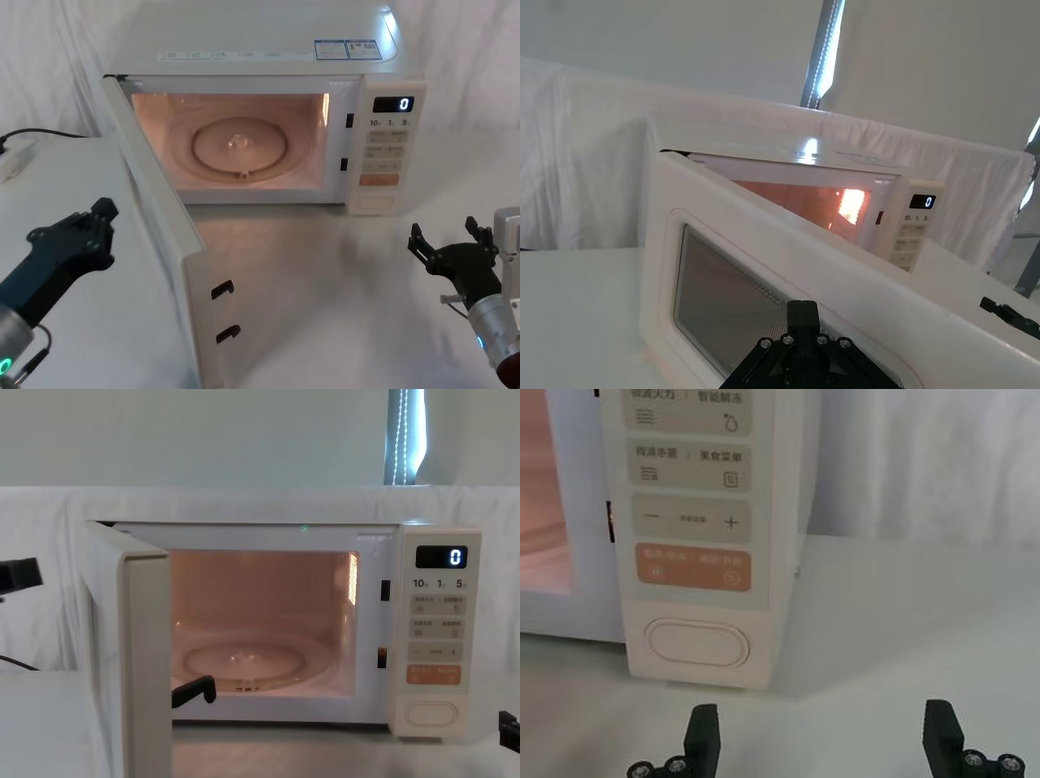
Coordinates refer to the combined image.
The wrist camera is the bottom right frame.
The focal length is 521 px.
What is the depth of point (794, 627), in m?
0.371
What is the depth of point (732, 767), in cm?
25.9
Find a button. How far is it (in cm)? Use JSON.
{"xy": [697, 645], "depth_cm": 28.0}
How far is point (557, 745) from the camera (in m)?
0.263
